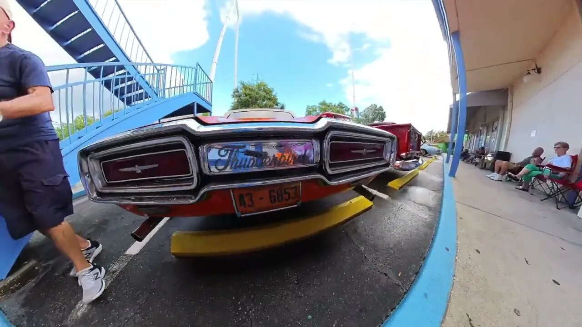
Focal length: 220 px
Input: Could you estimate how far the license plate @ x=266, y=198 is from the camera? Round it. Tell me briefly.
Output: The estimated depth of the license plate @ x=266, y=198 from the camera is 1.11 meters.
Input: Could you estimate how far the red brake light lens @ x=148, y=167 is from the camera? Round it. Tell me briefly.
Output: The estimated depth of the red brake light lens @ x=148, y=167 from the camera is 1.11 meters.
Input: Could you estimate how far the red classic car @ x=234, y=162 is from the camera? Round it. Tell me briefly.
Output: The estimated depth of the red classic car @ x=234, y=162 from the camera is 1.04 meters.
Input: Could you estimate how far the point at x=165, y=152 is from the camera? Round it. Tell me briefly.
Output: The estimated depth of the point at x=165, y=152 from the camera is 1.07 meters.
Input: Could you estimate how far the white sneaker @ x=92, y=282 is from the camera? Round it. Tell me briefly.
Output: The estimated depth of the white sneaker @ x=92, y=282 from the camera is 1.13 meters.
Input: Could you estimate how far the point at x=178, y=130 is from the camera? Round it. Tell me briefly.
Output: The estimated depth of the point at x=178, y=130 from the camera is 1.00 meters.
